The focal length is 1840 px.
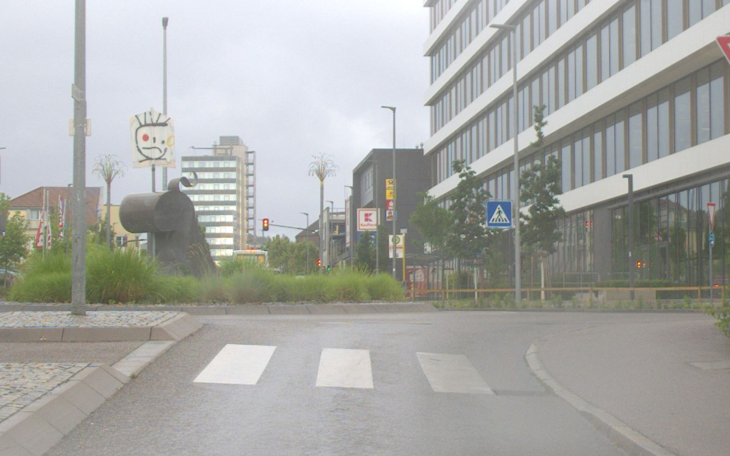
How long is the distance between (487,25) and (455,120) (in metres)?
2.83

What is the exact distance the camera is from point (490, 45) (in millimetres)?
52382

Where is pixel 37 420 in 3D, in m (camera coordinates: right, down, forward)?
(-1.75, 1.02, 9.78)

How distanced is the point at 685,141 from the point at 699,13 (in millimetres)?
831

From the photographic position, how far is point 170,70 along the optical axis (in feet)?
32.3

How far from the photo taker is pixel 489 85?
52348 millimetres

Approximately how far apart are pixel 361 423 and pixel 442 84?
40278 mm

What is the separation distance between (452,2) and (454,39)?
3.35 feet

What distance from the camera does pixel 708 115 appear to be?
39.7ft

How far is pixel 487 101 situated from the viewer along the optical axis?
173ft

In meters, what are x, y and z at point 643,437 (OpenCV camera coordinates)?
(1.87, 1.40, 12.27)

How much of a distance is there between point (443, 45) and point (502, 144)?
3.27 metres

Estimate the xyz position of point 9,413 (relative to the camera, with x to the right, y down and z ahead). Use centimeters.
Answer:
(-188, 98, 972)

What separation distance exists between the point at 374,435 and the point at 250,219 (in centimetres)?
327

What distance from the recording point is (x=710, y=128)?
39.2ft

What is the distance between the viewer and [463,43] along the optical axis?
174ft

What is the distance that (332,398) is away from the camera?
47.6 ft

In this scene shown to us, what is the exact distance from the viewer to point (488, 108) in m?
52.8
